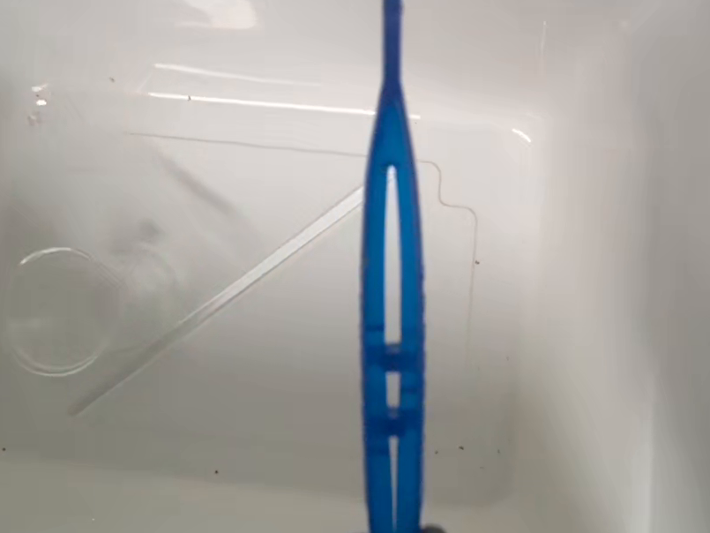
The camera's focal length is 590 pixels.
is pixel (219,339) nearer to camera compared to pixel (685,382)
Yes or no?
No
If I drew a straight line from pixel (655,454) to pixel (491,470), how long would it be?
11.9 cm
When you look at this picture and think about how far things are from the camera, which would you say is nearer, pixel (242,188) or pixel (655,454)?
Pixel (655,454)
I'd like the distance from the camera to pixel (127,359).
30.4 cm
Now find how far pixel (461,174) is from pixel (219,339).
14.4 cm
